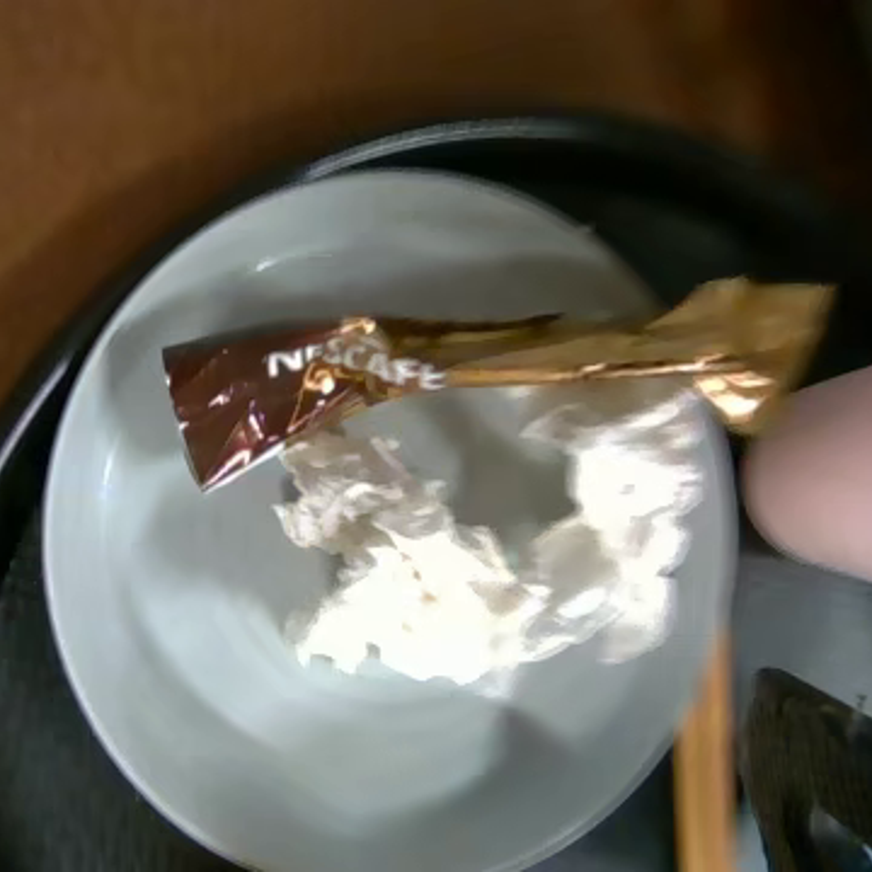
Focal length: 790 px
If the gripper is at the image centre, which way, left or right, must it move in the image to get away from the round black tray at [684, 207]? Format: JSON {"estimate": "left"}
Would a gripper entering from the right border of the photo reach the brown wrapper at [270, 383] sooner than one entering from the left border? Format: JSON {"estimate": "no"}
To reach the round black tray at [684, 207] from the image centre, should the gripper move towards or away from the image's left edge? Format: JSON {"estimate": "away from"}
